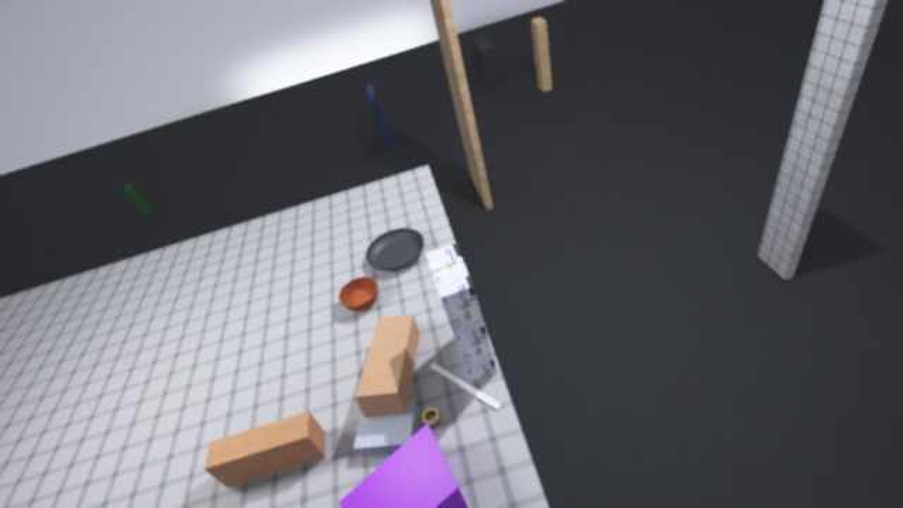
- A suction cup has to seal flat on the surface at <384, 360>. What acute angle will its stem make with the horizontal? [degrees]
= 81
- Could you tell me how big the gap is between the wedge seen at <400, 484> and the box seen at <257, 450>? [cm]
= 7.4
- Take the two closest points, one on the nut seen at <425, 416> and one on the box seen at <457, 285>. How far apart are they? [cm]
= 6.8
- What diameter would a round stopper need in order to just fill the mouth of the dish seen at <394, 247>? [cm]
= 12.5
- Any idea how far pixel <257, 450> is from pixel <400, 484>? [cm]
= 21.4
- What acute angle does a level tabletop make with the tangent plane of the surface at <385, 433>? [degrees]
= 0
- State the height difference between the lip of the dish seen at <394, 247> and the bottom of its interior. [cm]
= 2.0
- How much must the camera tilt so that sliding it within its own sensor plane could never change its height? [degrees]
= 50
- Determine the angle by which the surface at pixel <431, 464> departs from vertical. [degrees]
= 68
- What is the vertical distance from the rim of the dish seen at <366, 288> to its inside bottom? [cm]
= 2.3
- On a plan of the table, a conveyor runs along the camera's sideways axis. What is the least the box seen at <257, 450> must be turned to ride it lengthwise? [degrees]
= 12
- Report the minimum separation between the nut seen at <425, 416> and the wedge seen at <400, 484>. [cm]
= 2.6
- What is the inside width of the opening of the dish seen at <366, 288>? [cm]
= 7.5
